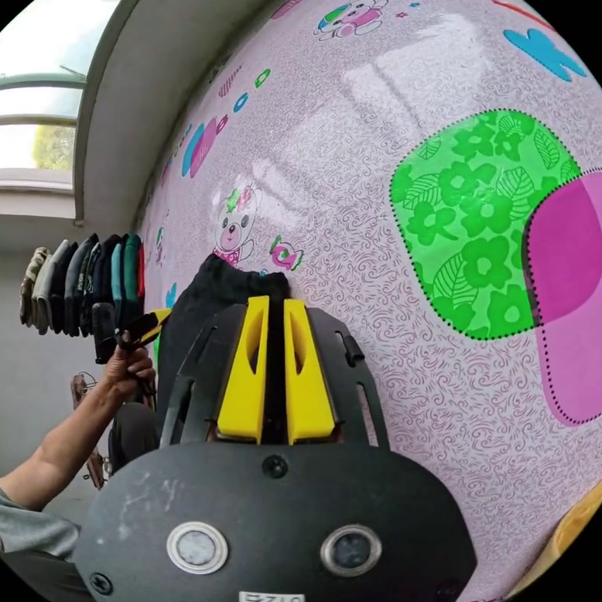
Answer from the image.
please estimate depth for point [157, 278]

71 centimeters

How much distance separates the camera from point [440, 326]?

14 centimeters

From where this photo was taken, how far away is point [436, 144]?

14 centimeters

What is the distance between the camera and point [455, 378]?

13 centimeters

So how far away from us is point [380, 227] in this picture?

18 centimeters

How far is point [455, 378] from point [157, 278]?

89 centimeters

